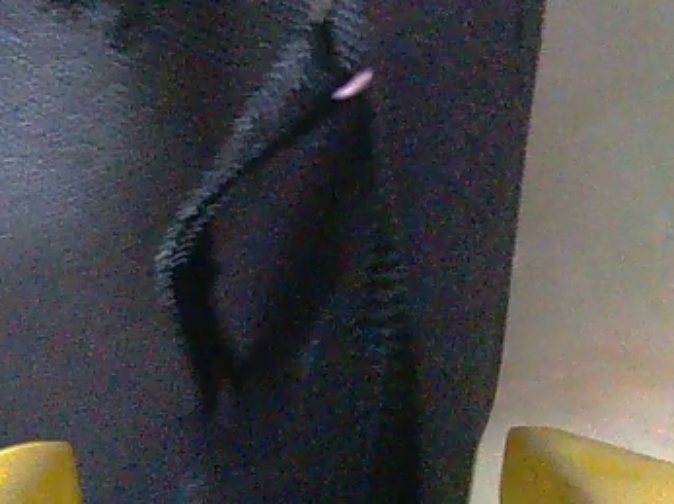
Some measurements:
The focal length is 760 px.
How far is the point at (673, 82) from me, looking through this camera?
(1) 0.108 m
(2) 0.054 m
(1)

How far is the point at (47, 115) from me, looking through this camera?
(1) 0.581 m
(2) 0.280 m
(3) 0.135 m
(3)

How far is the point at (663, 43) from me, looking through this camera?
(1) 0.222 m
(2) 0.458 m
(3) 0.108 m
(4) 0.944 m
(3)

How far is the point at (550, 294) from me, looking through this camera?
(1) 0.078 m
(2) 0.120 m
(2)

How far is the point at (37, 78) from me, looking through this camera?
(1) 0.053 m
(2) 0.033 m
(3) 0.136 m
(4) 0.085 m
(3)

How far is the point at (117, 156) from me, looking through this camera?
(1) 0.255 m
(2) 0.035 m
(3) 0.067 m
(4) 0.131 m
(4)

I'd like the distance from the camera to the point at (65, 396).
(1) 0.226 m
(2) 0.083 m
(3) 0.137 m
(3)

